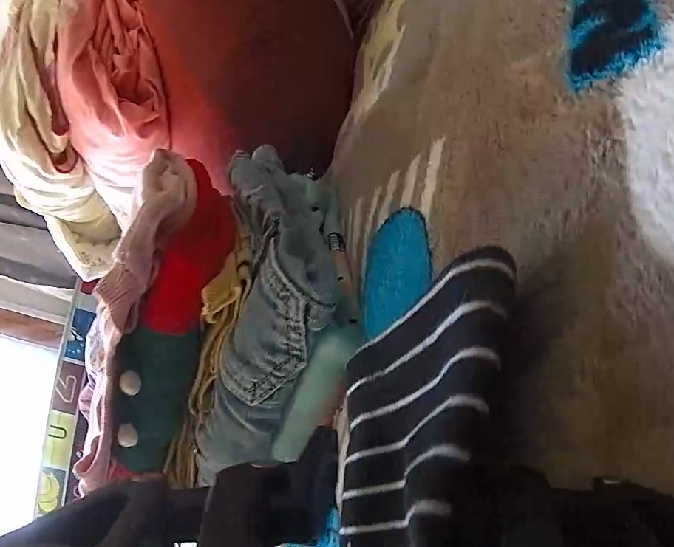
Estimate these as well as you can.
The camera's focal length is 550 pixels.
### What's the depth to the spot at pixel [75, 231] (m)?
About 0.791 m from the camera.

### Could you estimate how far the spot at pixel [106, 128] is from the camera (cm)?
It's about 44.2 cm away.

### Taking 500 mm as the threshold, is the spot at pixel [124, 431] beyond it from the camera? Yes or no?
No

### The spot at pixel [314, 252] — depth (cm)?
26.8 cm.

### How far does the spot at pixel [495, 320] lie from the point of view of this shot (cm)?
Maybe 11.0 cm.

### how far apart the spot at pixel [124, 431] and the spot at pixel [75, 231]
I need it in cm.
Around 61.3 cm, point to point.

